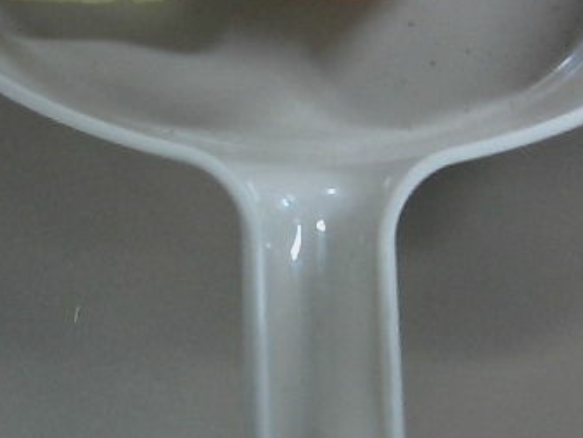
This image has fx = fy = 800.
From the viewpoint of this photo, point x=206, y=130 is 21.7 centimetres away.
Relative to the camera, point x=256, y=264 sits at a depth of 15.8 centimetres.
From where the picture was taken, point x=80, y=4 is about 22.0 centimetres away.
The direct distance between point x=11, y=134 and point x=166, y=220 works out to 5.1 centimetres.
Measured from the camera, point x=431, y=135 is 22.0 centimetres away.
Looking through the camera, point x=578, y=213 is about 23.5 centimetres away.
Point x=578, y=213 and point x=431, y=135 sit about 5.2 centimetres from each other.
